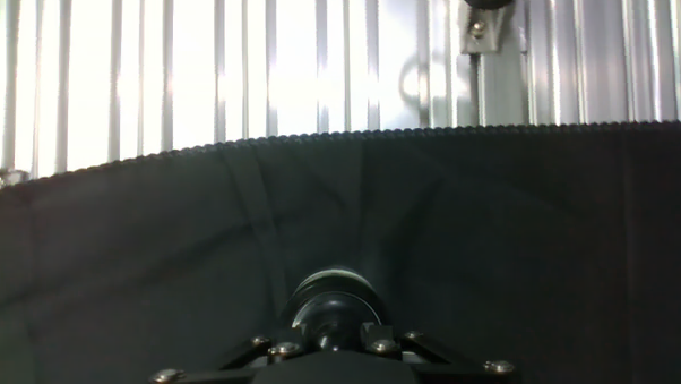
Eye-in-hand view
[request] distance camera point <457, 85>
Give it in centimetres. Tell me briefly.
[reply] About 39.5cm from the camera.
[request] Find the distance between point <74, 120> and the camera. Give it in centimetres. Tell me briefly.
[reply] Approximately 39.2cm.
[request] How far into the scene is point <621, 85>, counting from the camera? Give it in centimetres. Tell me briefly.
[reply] Estimated at 39.5cm.
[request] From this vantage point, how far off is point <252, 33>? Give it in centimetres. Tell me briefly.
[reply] Estimated at 39.8cm.
